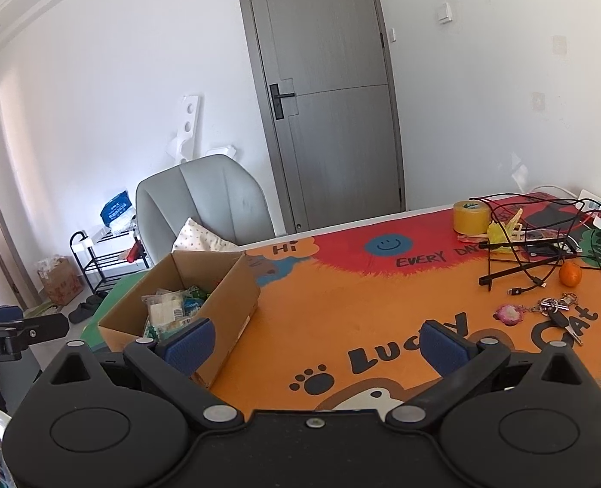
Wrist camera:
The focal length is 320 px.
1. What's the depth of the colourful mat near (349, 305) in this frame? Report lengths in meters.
0.475 meters
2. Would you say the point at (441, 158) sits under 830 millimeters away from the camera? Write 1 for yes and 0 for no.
0
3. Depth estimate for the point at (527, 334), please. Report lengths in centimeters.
33.0 centimeters
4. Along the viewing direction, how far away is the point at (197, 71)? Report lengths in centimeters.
172.3 centimeters
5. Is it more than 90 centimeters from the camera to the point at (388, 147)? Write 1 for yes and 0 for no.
1
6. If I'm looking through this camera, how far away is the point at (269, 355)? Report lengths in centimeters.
41.2 centimeters
